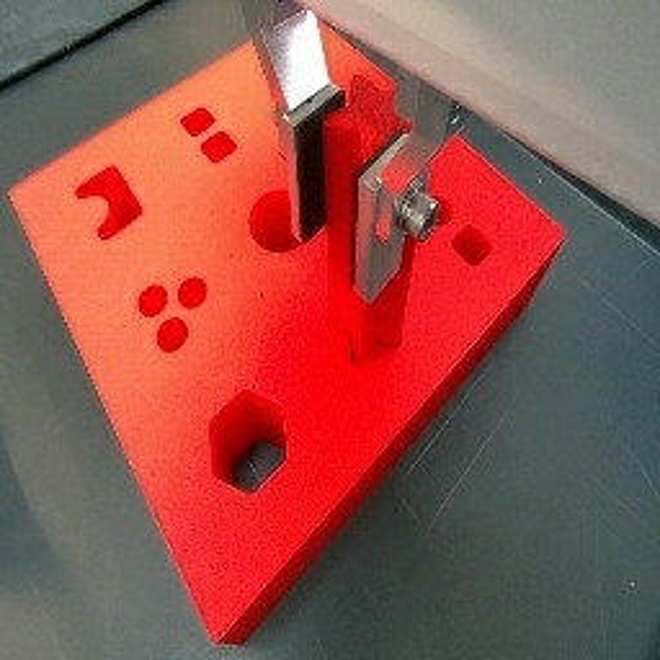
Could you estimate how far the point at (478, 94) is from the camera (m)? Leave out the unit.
0.069
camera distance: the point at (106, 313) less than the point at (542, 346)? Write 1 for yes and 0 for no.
1
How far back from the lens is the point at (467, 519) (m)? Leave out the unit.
0.211
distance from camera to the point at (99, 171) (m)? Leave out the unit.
0.242
